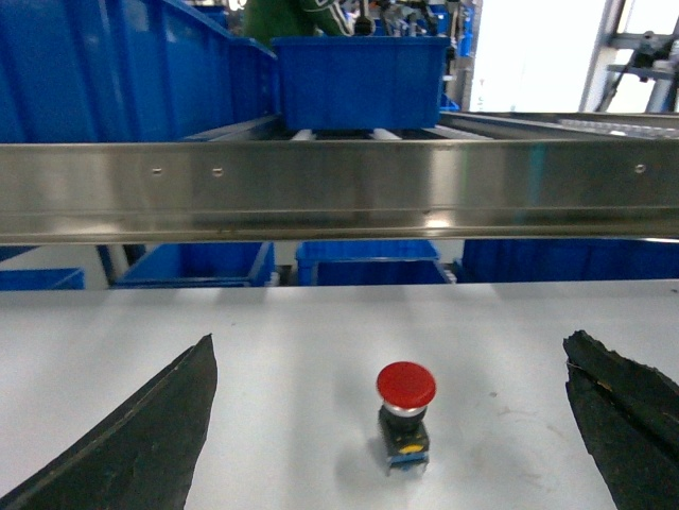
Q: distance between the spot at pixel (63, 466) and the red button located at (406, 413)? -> About 226 mm
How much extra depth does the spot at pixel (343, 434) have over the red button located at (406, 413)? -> About 60 mm
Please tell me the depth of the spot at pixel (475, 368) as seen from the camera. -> About 391 mm
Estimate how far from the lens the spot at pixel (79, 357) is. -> About 398 mm
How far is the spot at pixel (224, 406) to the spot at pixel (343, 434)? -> About 101 mm
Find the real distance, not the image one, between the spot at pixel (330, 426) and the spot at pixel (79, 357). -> About 249 mm
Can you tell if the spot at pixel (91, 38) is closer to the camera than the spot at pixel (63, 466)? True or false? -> False
